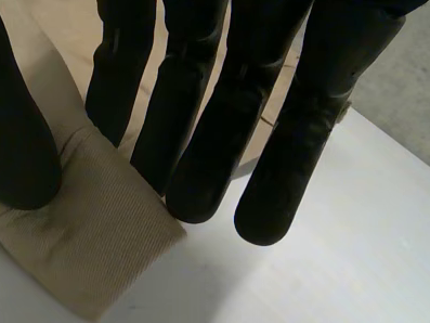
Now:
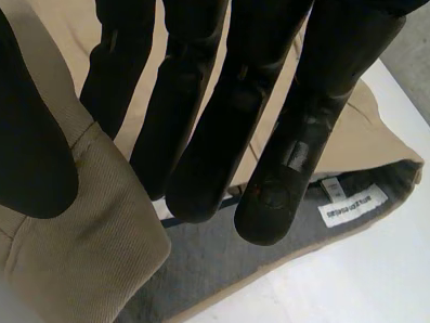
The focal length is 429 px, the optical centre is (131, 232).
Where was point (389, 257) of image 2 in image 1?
[340, 203]
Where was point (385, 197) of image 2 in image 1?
hidden
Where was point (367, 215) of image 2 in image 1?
hidden
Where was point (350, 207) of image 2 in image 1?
hidden
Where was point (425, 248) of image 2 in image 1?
[372, 191]
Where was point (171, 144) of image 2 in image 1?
on the gripper
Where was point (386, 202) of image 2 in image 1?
hidden
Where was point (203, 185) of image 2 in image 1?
on the gripper
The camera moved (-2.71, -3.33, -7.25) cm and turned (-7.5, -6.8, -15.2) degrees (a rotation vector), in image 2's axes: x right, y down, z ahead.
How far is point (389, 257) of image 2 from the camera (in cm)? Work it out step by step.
Match in image 1: (340, 203)
Lens distortion: small
With the camera's turn undone = (340, 203) rotated by (7.5, 6.8, 15.2) degrees = (417, 210)
Parallax in y = 210 − 257 = -47 px
Pixels from centre = 210 − 232 = -22 px
Depth = (focal length × move down − pixels from centre × move ahead) / parallax = (429 × (-3.33) − (-22) × (-7.25)) / (-47) = (-1428.57 − 159.5) / (-47) = -1588.07 / (-47) = 33.8 cm
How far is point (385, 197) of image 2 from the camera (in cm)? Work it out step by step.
Match in image 1: hidden, so can't triangulate
Depth by eye ≈ 35.7 cm
